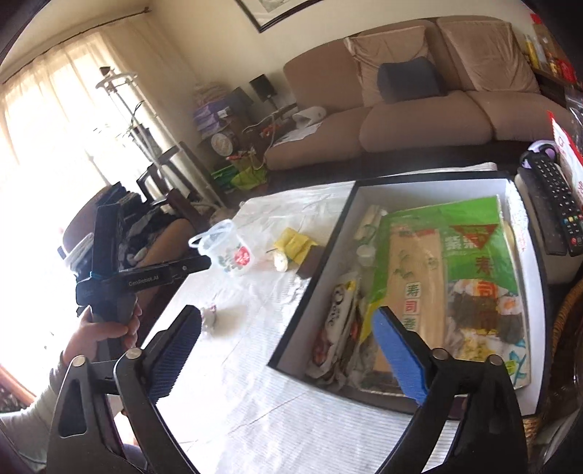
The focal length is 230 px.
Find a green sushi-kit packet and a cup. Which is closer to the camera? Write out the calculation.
Green sushi-kit packet: at (470, 255), depth ~ 22.5 cm
Cup: at (230, 252), depth ~ 50.6 cm
Depths: 22.5 < 50.6
Closer: green sushi-kit packet
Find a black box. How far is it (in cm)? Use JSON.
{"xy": [430, 281], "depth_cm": 24.0}
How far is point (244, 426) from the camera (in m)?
0.260
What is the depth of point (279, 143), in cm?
124.8
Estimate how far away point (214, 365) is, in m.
0.381
